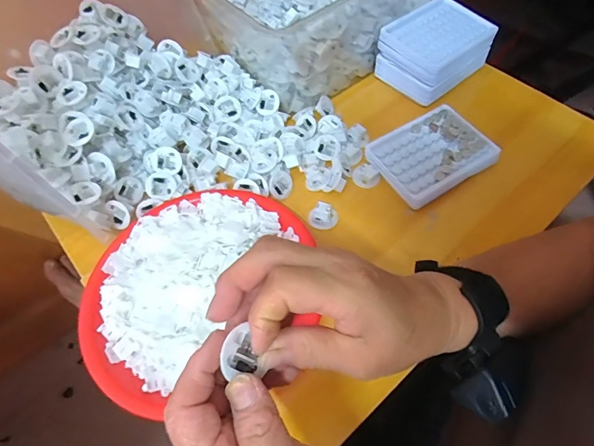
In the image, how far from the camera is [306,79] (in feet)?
1.65

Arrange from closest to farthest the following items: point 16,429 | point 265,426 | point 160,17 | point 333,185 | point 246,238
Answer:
point 265,426 < point 246,238 < point 333,185 < point 160,17 < point 16,429

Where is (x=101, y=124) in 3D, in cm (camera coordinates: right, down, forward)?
(-21.3, -10.8, 45.8)

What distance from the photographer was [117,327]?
397mm

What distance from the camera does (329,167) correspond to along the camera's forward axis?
0.49 meters

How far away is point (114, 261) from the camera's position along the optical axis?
0.42 meters

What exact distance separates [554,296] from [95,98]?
0.49 m

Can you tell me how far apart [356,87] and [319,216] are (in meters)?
0.23

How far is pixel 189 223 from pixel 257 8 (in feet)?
0.91

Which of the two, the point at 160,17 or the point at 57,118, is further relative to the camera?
the point at 160,17

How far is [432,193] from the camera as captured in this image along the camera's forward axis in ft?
1.45

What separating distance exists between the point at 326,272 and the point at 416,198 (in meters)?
0.26

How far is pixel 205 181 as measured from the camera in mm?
480

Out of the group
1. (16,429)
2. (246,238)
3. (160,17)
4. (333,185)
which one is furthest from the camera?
(16,429)

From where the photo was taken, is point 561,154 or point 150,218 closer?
point 150,218

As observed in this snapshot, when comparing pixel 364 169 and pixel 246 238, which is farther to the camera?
pixel 364 169

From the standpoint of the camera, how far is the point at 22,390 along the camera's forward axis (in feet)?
2.91

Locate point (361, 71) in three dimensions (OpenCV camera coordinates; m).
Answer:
(0.093, -0.216, 0.567)

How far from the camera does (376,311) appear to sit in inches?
8.33

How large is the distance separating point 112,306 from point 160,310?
46mm

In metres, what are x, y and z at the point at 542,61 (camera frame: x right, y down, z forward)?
(0.813, -0.532, 1.275)

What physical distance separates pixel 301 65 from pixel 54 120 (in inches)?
11.10

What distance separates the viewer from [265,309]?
0.678 feet
